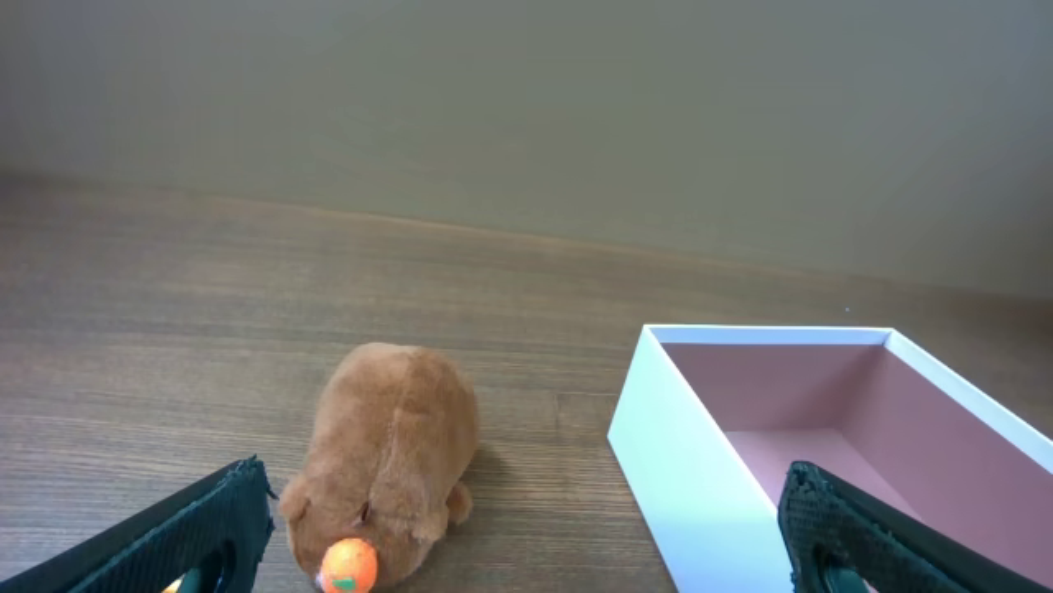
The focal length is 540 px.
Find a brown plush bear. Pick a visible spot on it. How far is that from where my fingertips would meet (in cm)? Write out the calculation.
Where the fingertips would meet: at (522, 487), depth: about 9.5 cm
Brown plush bear: at (379, 491), depth: about 21.9 cm
Ahead = object depth - fingertip depth = 21.9 - 9.5 = 12.4 cm
Right of the fingertips: about -6.0 cm
Down from the fingertips: about 4.6 cm
Total distance = sqrt(ahead^2 + right^2 + down^2) = sqrt(12.4^2 + (-6.0)^2 + 4.6^2) = 14.5 cm
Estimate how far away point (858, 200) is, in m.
0.633
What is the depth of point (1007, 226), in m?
0.664
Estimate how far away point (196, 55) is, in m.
0.513
